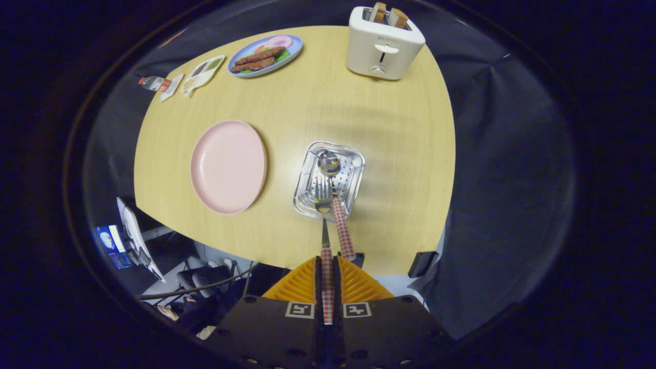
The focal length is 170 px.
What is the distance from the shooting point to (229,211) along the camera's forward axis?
0.288 m

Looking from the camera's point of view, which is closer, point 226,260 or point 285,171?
point 285,171

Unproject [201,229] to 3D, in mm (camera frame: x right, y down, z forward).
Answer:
(-344, 126, 316)

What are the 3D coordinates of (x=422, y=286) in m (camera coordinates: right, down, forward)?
(0.483, 0.614, 0.628)

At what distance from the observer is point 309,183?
273mm

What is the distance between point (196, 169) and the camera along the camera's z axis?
0.913 feet

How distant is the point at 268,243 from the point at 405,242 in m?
0.292

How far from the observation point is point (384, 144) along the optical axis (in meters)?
0.293

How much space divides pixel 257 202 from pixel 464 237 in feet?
2.488

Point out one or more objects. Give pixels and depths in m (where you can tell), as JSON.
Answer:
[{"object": "wooden table", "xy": [359, 113], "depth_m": 0.287}, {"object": "fork", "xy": [324, 204]}, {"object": "wire cutlery holder", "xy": [329, 179]}, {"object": "small divided tray", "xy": [203, 73]}, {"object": "little bottle", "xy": [154, 82]}, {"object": "white toaster", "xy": [384, 43]}]

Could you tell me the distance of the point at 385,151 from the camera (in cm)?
29.4

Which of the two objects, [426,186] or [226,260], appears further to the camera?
[226,260]

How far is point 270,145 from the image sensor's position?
0.975ft

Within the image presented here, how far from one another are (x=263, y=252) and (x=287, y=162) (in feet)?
0.758

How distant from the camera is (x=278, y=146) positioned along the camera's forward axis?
0.298 metres

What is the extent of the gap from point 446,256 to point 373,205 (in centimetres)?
60.8

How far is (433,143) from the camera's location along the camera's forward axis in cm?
28.8

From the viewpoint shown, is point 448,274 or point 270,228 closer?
point 270,228
